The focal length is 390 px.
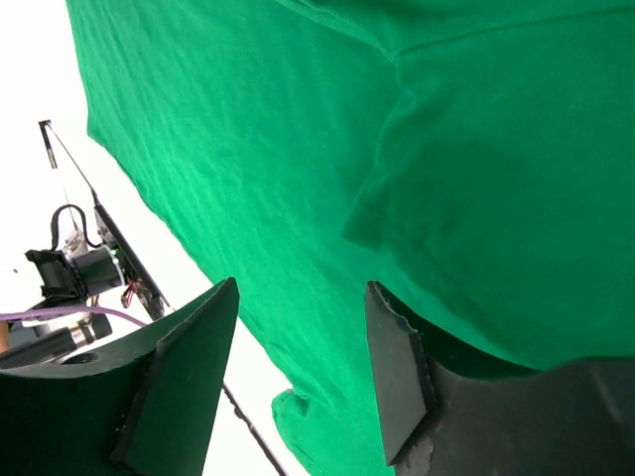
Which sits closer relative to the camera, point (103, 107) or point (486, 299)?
point (486, 299)

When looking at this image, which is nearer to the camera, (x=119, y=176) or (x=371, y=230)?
(x=371, y=230)

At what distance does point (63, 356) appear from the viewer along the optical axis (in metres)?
0.931

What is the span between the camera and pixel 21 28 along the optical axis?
1.847 feet

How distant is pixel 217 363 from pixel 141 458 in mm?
48

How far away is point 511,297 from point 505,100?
64 millimetres

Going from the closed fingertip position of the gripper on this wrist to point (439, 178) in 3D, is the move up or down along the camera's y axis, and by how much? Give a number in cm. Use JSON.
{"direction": "up", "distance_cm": 4.0}

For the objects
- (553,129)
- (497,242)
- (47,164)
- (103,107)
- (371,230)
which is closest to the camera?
(553,129)

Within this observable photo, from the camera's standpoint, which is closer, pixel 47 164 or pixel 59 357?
pixel 47 164

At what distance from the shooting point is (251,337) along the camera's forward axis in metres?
0.319

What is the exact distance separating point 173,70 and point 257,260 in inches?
5.49

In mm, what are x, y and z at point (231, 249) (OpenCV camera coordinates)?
(-64, 4, 289)

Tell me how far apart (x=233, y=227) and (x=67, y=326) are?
2.964ft

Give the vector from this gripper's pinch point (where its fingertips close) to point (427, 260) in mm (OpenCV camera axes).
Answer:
(49, -10, 4)

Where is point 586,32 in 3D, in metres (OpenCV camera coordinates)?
(0.063, -0.050, 0.091)

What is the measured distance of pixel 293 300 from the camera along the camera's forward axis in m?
0.246

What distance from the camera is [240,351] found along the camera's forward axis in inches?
13.82

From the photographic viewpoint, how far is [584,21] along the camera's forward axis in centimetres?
9.0

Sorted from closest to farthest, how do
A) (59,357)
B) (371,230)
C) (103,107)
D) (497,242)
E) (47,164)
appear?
(497,242) < (371,230) < (103,107) < (47,164) < (59,357)

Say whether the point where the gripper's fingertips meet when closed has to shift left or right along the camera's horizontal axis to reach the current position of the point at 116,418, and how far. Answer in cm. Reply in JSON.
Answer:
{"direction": "left", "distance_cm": 2.4}

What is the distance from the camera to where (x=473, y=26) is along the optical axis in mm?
109

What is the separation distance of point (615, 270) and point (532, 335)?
0.036 m

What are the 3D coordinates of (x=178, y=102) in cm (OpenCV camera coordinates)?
(-9.8, -9.9, 27.0)

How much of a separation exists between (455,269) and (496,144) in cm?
4.8

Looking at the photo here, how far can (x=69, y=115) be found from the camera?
532 mm

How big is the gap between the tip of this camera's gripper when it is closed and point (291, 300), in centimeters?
10.1

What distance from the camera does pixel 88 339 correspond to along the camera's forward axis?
0.957 meters
